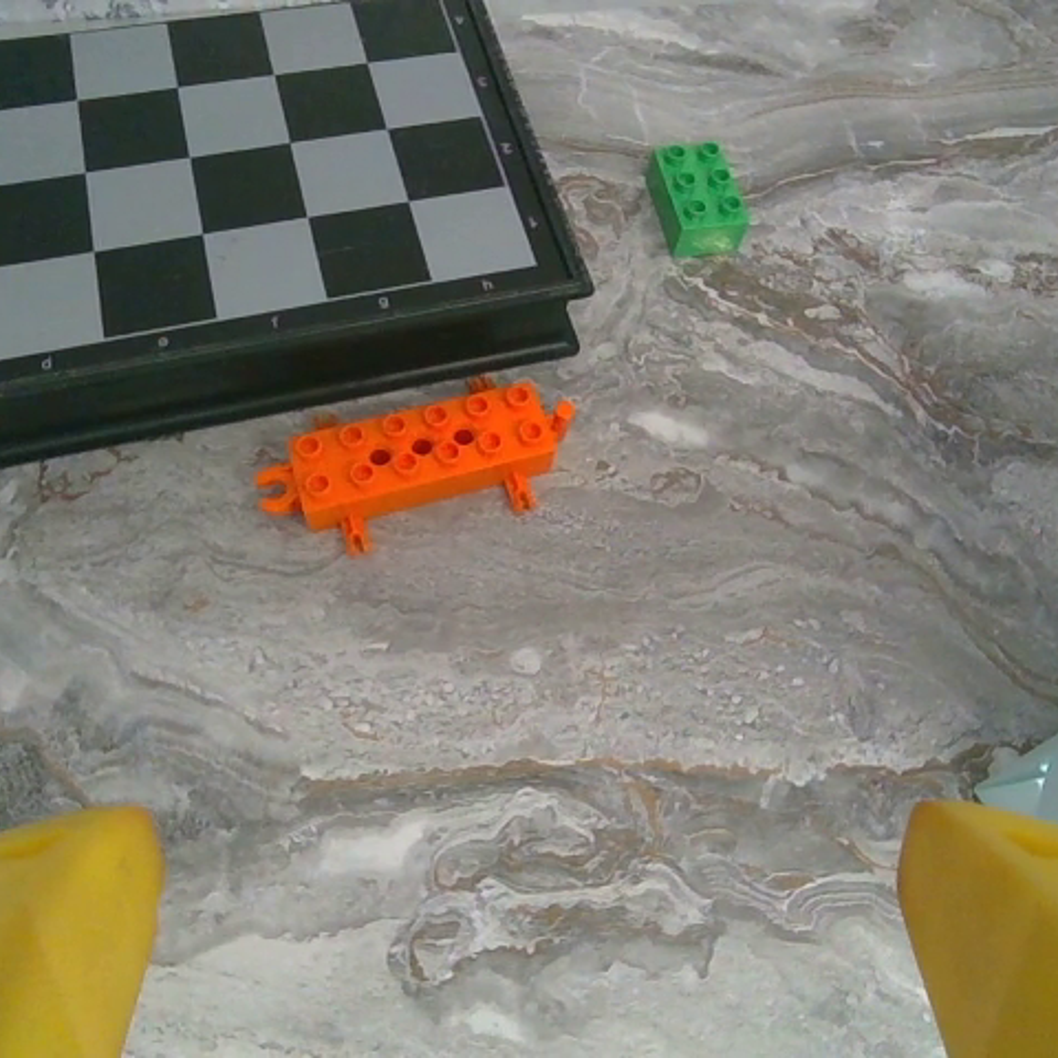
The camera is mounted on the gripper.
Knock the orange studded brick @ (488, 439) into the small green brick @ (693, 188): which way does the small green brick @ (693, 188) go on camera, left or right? Right.
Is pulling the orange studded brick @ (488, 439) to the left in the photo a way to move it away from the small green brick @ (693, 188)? Yes.
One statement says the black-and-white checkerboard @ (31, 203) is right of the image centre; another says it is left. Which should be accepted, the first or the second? The second.
